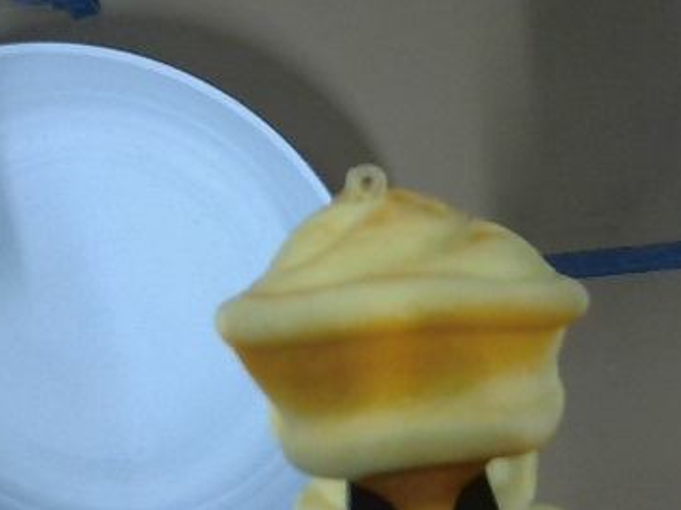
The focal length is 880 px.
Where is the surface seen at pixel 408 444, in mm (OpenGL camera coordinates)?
(10, -28, -132)

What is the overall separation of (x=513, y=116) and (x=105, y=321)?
15.9cm

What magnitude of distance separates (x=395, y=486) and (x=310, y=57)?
0.182 metres

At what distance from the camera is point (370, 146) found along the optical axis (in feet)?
0.965

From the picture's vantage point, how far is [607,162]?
29.3 centimetres

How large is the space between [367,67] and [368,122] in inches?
0.72

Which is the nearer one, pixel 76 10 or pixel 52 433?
pixel 76 10

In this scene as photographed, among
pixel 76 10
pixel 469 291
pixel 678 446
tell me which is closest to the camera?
pixel 469 291

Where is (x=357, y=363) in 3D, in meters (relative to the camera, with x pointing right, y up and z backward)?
(0.003, -0.016, -0.131)

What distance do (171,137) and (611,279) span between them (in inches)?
6.24

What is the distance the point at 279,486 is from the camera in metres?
0.320

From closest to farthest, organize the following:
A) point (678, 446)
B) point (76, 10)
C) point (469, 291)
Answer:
point (469, 291) → point (76, 10) → point (678, 446)

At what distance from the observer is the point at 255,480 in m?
0.325

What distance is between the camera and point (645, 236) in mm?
301

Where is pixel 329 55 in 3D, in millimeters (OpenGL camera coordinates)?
(-4, 65, -285)

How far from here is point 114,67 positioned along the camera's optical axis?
27.7 centimetres

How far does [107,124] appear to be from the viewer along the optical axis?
11.49 inches

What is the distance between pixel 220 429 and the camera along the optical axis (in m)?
0.327

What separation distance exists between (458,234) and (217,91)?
0.153 m

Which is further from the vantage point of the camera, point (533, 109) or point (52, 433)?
point (52, 433)

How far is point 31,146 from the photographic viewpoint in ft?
0.969

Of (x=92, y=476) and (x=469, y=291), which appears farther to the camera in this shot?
(x=92, y=476)

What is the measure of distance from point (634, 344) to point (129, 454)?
187 millimetres
